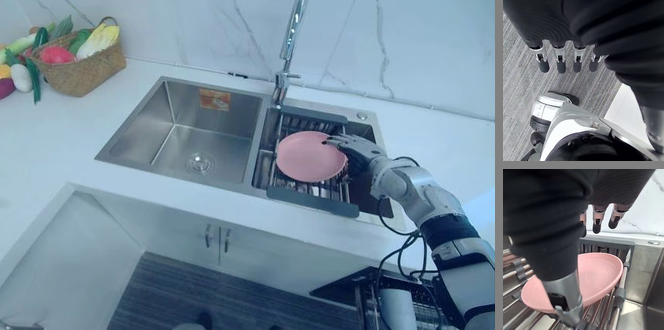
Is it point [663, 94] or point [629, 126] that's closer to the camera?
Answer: point [663, 94]
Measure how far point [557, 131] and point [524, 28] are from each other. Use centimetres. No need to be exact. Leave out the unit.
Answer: 12
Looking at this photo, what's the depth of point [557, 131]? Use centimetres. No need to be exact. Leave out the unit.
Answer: 14
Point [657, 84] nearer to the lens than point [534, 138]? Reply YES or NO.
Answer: YES
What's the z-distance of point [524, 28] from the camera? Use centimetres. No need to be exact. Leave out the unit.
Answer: 8
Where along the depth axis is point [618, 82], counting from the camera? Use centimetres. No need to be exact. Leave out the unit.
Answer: 62
